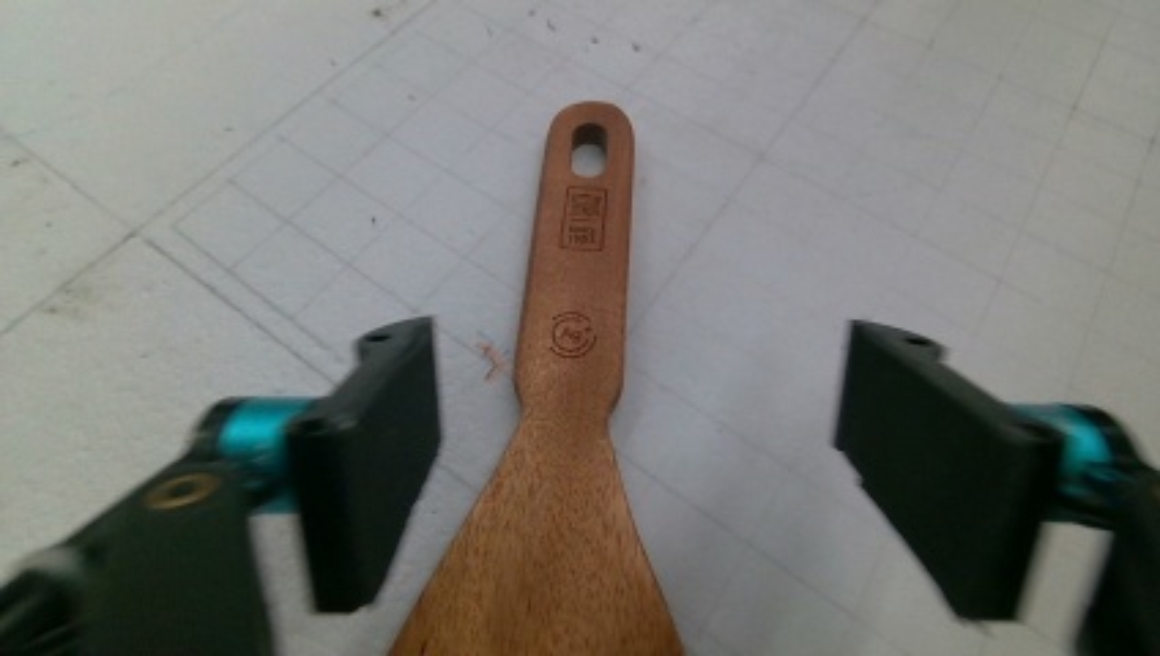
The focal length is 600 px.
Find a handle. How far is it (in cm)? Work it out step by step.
Position in the image: (570, 351)
Edges: (530, 255), (628, 263)
Size in pixels = √((628 - 530)² + (263 - 255)²) = 98 px
Actual size ≈ 2.4 cm
Depth = focal length · actual size / size in pixels = 600 · 2.4 / 98 = 14.7 cm
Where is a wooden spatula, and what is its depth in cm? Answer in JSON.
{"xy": [543, 589], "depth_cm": 11.6}
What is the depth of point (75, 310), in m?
0.148
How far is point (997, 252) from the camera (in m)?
0.161
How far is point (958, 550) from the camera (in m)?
0.070
